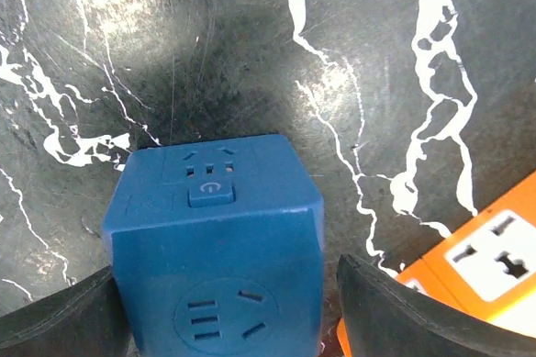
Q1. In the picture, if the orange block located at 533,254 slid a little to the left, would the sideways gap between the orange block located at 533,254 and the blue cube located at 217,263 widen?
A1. no

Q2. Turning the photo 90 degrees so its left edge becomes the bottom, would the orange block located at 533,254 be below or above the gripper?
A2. above

